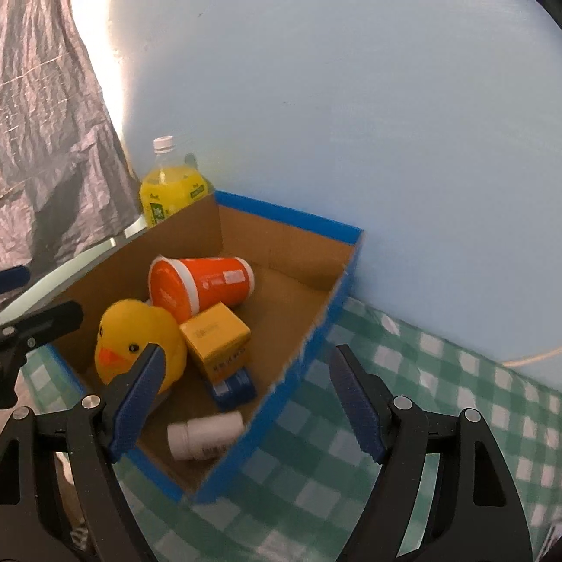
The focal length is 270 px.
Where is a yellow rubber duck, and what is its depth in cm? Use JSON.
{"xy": [130, 324], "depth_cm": 18.2}
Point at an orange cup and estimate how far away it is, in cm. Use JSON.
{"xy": [186, 287], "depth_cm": 25.1}
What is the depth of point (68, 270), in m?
0.501
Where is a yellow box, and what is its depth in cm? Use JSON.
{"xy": [217, 336], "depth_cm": 22.5}
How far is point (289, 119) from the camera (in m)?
0.269
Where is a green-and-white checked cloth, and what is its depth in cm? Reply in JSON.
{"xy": [296, 500], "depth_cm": 17.2}
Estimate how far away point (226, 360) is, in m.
0.228
